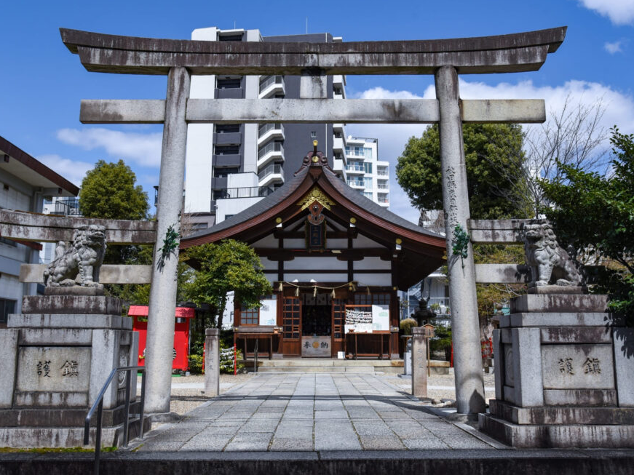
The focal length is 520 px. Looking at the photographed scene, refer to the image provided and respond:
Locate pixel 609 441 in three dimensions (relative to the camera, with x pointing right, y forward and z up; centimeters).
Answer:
(313, 557, -218)

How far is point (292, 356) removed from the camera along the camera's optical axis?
20.0m

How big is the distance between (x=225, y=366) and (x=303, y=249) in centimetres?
555

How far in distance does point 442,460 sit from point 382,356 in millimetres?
15360

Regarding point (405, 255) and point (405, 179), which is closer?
point (405, 255)

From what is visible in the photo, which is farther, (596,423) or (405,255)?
(405,255)

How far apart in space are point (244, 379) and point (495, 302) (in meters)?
10.3

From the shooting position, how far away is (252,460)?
4985 mm

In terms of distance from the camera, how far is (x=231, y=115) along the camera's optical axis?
326 inches

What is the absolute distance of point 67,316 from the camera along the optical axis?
5944 millimetres

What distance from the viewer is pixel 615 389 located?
19.1 ft

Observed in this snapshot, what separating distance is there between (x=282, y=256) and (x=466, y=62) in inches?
517

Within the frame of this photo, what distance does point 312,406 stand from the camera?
9015 mm

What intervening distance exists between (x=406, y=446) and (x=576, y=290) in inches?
108

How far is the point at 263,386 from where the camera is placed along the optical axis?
1353 centimetres

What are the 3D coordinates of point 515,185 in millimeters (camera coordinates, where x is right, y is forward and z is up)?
(7646, 20030, 1989)

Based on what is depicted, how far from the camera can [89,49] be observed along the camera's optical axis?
813 centimetres

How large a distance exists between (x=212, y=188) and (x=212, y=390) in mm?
37386

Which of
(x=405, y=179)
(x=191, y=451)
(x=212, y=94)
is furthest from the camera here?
(x=212, y=94)

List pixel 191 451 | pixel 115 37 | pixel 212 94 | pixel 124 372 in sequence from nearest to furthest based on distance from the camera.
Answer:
pixel 191 451
pixel 124 372
pixel 115 37
pixel 212 94

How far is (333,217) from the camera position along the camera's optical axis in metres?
20.0

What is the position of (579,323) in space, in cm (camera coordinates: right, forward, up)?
(301, 598, -99)

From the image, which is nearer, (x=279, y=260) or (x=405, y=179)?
(x=279, y=260)
